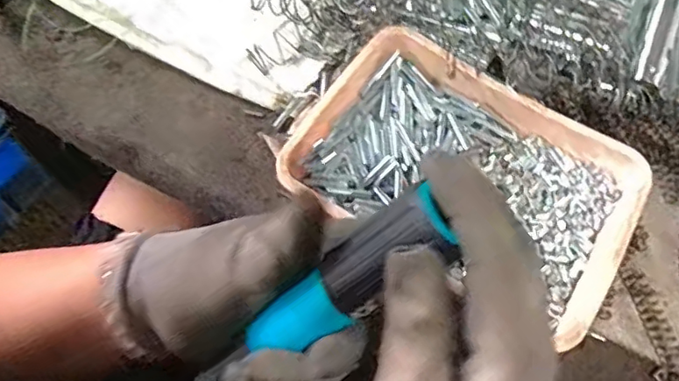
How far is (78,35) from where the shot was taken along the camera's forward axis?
0.423 m

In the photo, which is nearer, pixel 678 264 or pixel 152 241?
pixel 152 241

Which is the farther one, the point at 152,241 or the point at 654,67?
the point at 654,67

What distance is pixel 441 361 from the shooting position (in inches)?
7.82

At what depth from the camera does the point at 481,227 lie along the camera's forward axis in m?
0.200

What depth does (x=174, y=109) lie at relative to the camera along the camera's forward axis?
0.403 m

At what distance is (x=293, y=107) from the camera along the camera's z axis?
0.399m

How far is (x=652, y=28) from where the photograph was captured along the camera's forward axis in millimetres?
374

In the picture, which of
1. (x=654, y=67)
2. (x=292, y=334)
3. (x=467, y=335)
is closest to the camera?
(x=467, y=335)

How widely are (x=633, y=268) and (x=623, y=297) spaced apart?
2.0 centimetres

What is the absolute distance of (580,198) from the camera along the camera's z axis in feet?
1.169

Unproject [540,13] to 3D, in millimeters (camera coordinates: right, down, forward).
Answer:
(137, -121, 370)

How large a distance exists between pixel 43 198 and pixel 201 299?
1.906 feet

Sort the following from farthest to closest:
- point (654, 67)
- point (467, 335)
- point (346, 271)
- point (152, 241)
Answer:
point (654, 67) > point (152, 241) > point (346, 271) > point (467, 335)

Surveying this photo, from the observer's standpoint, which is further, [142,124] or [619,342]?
[142,124]

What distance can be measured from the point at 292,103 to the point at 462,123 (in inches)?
4.73

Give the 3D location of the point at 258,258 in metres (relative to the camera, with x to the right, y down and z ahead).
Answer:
(-0.034, 0.029, 0.248)

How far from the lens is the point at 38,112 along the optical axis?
1.401 feet

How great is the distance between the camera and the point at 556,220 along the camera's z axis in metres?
0.352

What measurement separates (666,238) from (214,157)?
308 mm

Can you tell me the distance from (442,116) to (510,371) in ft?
0.698

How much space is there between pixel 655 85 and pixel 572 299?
166 millimetres

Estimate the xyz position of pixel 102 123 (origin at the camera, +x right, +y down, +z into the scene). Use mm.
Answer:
(-160, -46, 399)
